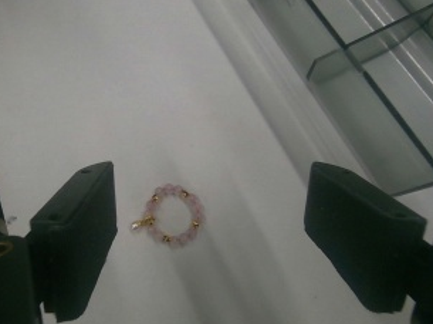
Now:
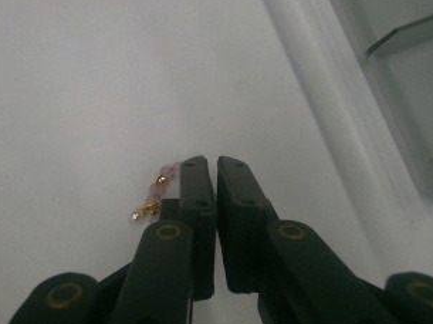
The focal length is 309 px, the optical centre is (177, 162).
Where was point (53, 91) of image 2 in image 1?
[72, 140]
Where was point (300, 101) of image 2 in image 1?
[262, 125]
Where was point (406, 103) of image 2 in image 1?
[341, 113]
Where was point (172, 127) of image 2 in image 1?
[161, 156]
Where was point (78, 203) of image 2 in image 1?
hidden
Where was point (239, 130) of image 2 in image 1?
[214, 152]
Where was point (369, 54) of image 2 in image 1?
[308, 82]
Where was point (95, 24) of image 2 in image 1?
[101, 89]
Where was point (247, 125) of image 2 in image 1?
[220, 148]
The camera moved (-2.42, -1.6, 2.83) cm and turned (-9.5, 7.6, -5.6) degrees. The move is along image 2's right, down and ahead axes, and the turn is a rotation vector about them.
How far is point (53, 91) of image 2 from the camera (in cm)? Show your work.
In image 1: (72, 140)
Lens distortion: small
Corrected for the turn = (72, 140) rotated by (9.5, -7.6, 5.6) degrees = (25, 71)
Parallax in x = 25 - 53 = -28 px
Pixels from centre = 25 - 177 = -152 px
Depth = (focal length * move right - pixels from centre * move ahead) / parallax = (309 * (-2.42) - (-152) * 2.83) / (-28) = (-747.78 - (-430.16)) / (-28) = -317.62 / (-28) = 11.3 cm
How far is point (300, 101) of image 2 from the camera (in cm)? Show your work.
In image 1: (262, 125)
Lens distortion: small
Corrected for the turn = (262, 125) rotated by (9.5, -7.6, 5.6) degrees = (227, 80)
Parallax in x = 227 - 300 = -73 px
Pixels from centre = 227 - 177 = 50 px
Depth = (focal length * move right - pixels from centre * move ahead) / parallax = (309 * (-2.42) - 50 * 2.83) / (-73) = (-747.78 - 141.5) / (-73) = -889.28 / (-73) = 12.2 cm
